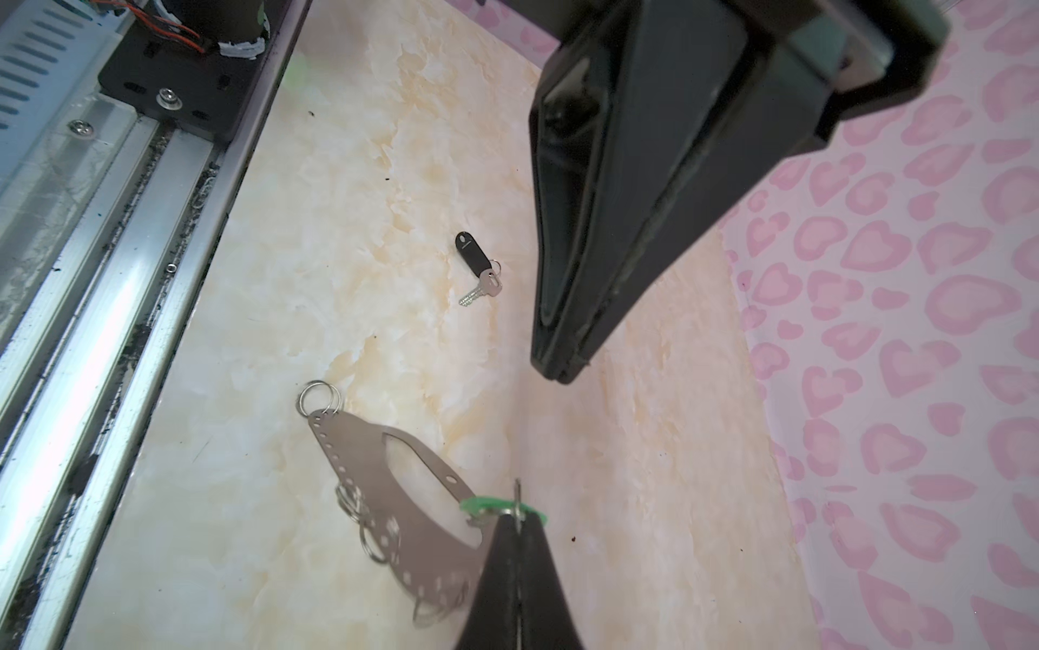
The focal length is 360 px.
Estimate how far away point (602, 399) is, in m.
0.39
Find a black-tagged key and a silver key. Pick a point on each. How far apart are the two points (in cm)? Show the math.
Black-tagged key: at (467, 245), depth ≈ 35.1 cm
Silver key: at (488, 287), depth ≈ 35.8 cm
Gap in the image plane ≈ 4.3 cm
Depth gap = 35.8 - 35.1 = 0.7 cm
Total distance = √(gap in the image plane² + depth gap²) = √(4.3² + 0.7²) = 4.4 cm
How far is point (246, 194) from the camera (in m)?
0.27
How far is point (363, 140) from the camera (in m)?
0.34
